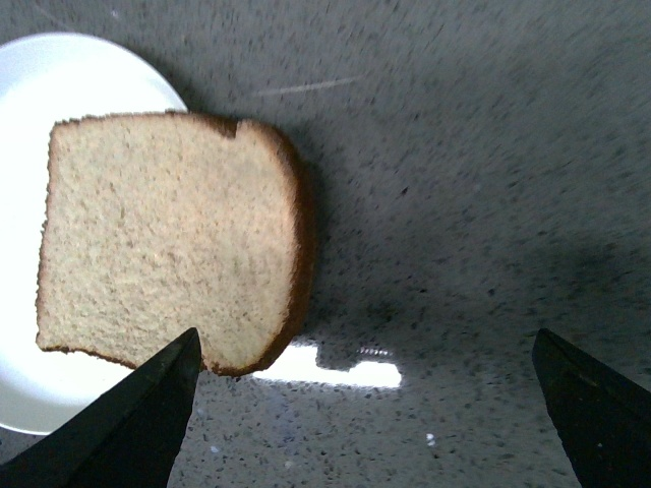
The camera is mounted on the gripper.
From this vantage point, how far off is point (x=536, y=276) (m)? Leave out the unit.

0.156

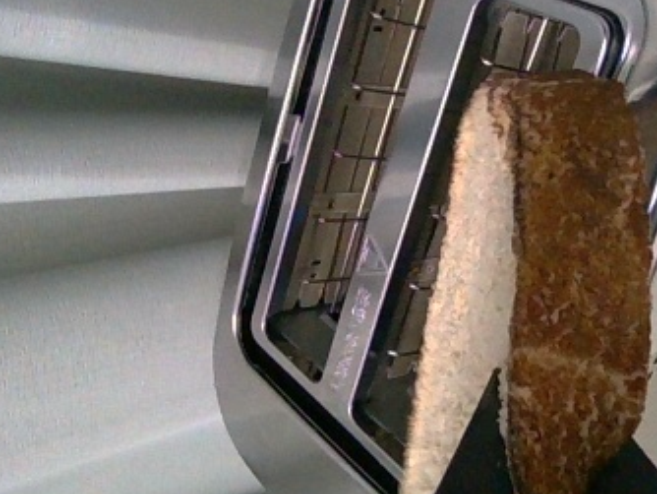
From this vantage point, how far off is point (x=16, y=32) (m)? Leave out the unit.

0.279

